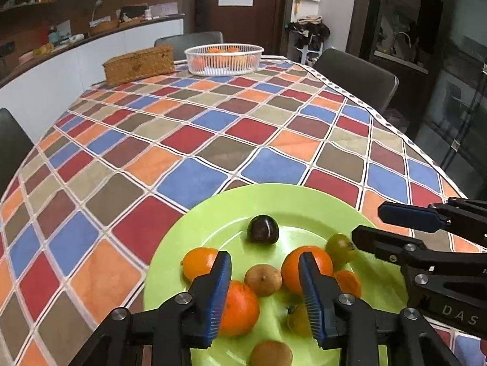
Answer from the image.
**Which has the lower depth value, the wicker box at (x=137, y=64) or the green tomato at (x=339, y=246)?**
the green tomato

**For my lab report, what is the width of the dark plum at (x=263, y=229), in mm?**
27 mm

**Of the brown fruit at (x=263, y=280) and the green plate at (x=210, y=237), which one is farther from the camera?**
the green plate

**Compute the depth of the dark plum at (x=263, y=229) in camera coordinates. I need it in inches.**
7.3 in

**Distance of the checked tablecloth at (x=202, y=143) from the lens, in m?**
0.312 m

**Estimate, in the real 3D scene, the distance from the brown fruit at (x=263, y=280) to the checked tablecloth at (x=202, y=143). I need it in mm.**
230 mm

